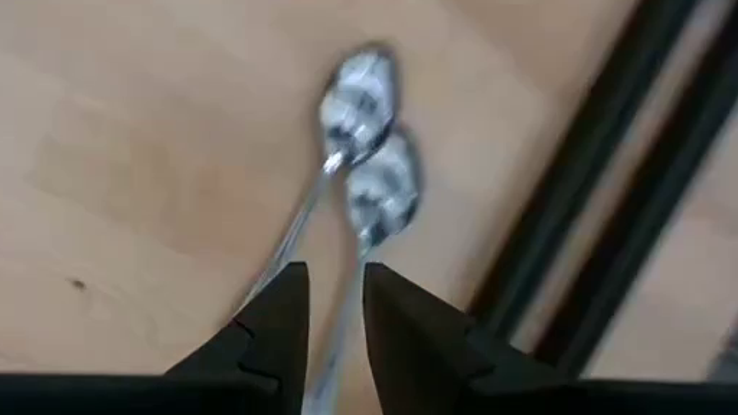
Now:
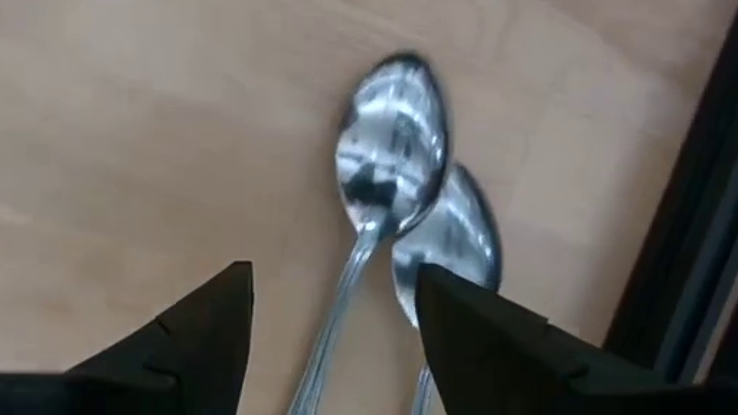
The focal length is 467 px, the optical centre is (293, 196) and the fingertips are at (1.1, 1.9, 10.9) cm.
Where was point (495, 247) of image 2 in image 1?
[418, 193]
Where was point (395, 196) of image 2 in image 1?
[356, 138]
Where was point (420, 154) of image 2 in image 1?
[377, 115]
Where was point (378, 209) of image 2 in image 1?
[343, 145]
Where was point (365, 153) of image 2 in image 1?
[340, 105]
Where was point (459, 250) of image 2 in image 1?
[393, 186]
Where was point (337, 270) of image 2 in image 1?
[309, 182]
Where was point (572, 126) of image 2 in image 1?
[484, 116]
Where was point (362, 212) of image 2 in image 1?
[333, 146]
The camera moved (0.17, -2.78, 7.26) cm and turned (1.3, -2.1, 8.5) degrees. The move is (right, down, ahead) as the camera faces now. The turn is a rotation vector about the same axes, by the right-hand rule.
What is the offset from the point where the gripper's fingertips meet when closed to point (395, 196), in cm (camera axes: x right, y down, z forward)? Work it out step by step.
Match in image 1: (356, 138)
Lens distortion: small
Without the rotation = (356, 138) rotated by (-1.3, 2.1, -8.5) degrees = (365, 138)
Parallax in y = 138 - 196 = -58 px
Pixels from centre = 138 - 196 = -58 px
Depth = (focal length * move down - pixels from centre * move ahead) / parallax = (467 * (-2.78) - (-58) * 7.26) / (-58) = (-1298.26 - (-421.08)) / (-58) = -877.18 / (-58) = 15.1 cm
Right of the camera = (x - centre x) * depth / focal length = (395 - 293) * 15.1 / 467 = 3.3 cm
Down from the camera = (y - centre y) * depth / focal length = (196 - 196) * 15.1 / 467 = 0.0 cm
Offset = (right, down, depth) - fingertips = (3.3, 0.0, 15.1) - (1.1, 1.9, 10.9) = (2.2, -1.9, 4.2) cm
Between the fingers? no
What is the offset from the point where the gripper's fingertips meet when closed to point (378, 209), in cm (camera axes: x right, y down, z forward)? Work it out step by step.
Match in image 1: (343, 145)
Lens distortion: small
Without the rotation = (343, 145) rotated by (-1.3, 2.1, -8.5) degrees = (353, 147)
Parallax in y = 147 - 209 = -62 px
Pixels from centre = 147 - 196 = -49 px
Depth = (focal length * move down - pixels from centre * move ahead) / parallax = (467 * (-2.78) - (-49) * 7.26) / (-62) = (-1298.26 - (-355.74)) / (-62) = -942.52 / (-62) = 15.2 cm
Right of the camera = (x - centre x) * depth / focal length = (378 - 293) * 15.2 / 467 = 2.8 cm
Down from the camera = (y - centre y) * depth / focal length = (209 - 196) * 15.2 / 467 = 0.4 cm
Offset = (right, down, depth) - fingertips = (2.8, 0.4, 15.2) - (1.1, 1.9, 10.9) = (1.7, -1.5, 4.3) cm
Between the fingers? no
